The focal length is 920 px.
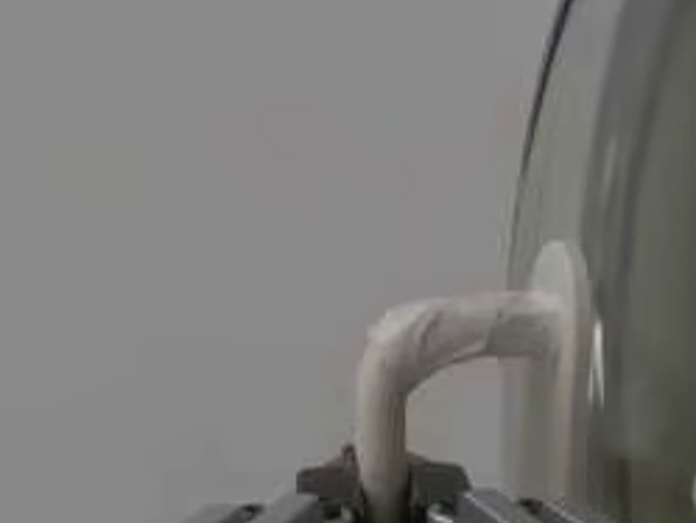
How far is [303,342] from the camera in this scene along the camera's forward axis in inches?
19.71

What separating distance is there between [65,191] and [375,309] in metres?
0.18

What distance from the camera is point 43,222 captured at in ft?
1.62

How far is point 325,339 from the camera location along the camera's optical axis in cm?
50.2

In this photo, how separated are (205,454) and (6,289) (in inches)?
5.40

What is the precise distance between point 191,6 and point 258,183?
0.11 metres

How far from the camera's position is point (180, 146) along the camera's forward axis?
508 mm

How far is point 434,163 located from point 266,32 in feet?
0.39

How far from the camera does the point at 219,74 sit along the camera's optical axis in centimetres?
51.4

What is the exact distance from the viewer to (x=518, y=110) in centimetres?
52.3

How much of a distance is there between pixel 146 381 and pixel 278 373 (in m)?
0.07

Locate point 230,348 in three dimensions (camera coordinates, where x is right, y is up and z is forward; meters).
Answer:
(-0.064, -0.047, 0.496)

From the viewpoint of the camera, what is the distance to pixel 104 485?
0.48 meters

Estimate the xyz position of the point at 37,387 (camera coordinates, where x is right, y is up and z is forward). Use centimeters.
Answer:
(-16.3, -6.6, 47.9)

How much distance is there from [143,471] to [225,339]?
0.265ft

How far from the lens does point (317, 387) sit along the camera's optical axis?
0.50 m

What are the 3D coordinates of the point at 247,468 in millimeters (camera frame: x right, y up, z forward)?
(-54, -110, 489)

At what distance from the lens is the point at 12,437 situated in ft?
1.55
